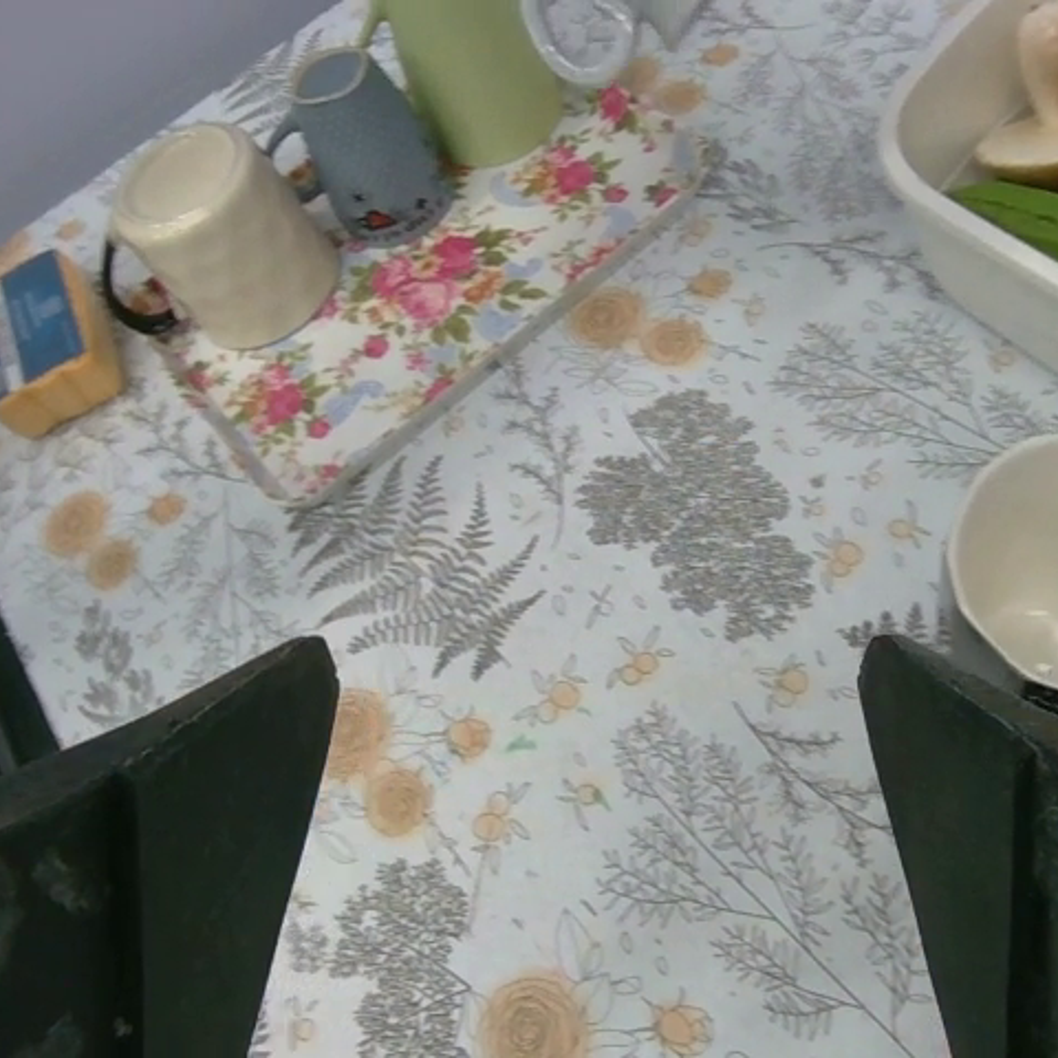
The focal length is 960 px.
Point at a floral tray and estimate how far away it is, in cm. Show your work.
Position in the image: (316, 402)
Opposite edges: (215, 425), (711, 165)
Size in the image = √((711 - 215)² + (425 - 165)²) = 560 px
Physical size ≈ 30.1 cm
Depth = focal length · physical size / size in the image = 960 · 30.1 / 560 = 51.6 cm
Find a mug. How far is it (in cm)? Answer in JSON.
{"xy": [212, 221], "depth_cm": 46.3}
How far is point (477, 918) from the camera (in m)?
0.368
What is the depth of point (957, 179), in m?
0.436
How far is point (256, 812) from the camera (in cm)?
11.7
